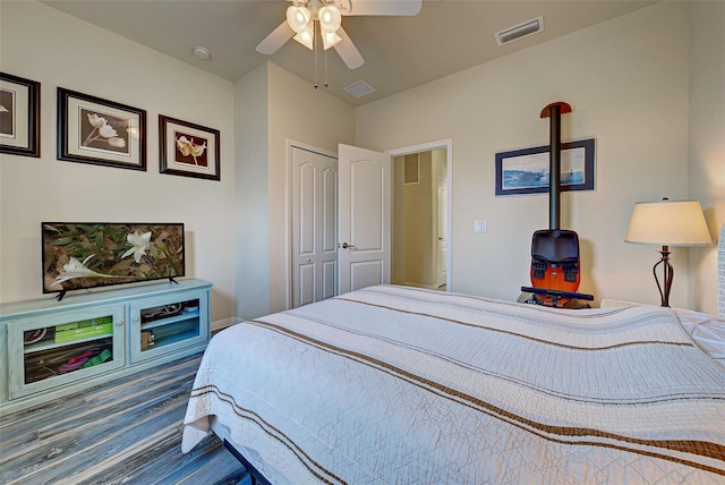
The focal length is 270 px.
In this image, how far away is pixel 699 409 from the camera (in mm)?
537

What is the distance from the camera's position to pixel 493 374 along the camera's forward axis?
0.77 metres

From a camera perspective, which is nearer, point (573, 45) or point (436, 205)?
point (573, 45)

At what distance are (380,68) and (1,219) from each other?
3316 millimetres

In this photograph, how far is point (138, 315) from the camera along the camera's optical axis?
7.04 ft

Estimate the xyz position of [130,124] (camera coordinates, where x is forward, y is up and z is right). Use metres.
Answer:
(2.46, 1.07, -2.09)

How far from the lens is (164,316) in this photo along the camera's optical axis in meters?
2.37

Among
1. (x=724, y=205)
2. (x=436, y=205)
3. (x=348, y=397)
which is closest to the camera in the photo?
(x=348, y=397)

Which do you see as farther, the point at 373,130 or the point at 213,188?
the point at 373,130

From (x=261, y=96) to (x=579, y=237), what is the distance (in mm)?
3333

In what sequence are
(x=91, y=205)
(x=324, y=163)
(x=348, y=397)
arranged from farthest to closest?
1. (x=324, y=163)
2. (x=91, y=205)
3. (x=348, y=397)

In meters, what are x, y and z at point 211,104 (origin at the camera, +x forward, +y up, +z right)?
(2.99, 1.51, -1.66)

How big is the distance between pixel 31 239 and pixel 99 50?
1.65 metres

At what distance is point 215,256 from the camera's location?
3035 millimetres

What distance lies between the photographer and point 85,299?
201 centimetres

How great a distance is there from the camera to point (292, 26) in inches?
67.8

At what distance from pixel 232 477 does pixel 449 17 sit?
10.8ft

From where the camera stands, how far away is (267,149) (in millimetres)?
2787

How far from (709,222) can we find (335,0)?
8.68 feet

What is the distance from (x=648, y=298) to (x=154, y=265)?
4.16 m

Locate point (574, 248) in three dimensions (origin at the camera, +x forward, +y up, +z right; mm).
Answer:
(2180, -50, 1701)

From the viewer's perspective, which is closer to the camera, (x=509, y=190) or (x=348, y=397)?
(x=348, y=397)

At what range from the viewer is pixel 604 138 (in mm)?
2238
